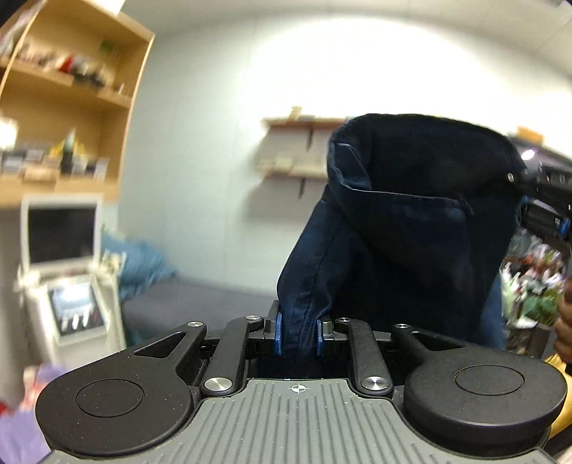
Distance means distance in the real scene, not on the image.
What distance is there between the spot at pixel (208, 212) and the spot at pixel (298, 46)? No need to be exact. approximately 1.5 meters
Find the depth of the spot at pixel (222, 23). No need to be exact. approximately 1.8 meters
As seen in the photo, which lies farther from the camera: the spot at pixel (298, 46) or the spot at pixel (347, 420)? the spot at pixel (298, 46)
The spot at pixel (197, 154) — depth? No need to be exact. approximately 1.9 meters
